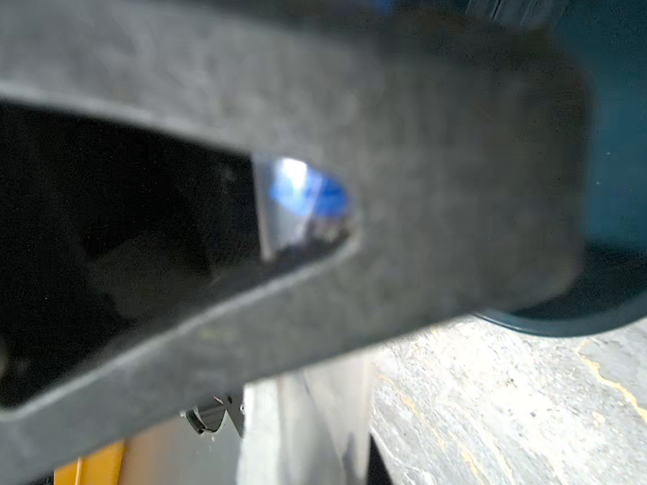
[request] For this image, determine the depth of the surface at x=200, y=484. I need it in centimeters. Digits only.
[reply] 46.4
[request] For this image, determine the depth of the surface at x=645, y=416. I need it in centimeters. Digits only.
[reply] 15.7
[request] For this image, determine the depth of the surface at x=634, y=210. I need it in centimeters. Digits only.
[reply] 16.1
[request] For this image, determine the depth of the surface at x=589, y=344. I need it in centimeters. Digits only.
[reply] 17.3
[request] For this image, determine the depth of the surface at x=600, y=116. I need it in centimeters. Digits only.
[reply] 17.1
[request] For this image, determine the depth of the surface at x=376, y=416. I need it in centimeters. Digits only.
[reply] 26.8
[request] Distance of the surface at x=629, y=338 from the lens (centimeters)? Digits only.
[reply] 16.2
[request] Judging from the image, how far is the surface at x=200, y=484 from the surface at x=634, y=210 (centimeters)? Digits only.
[reply] 50.3
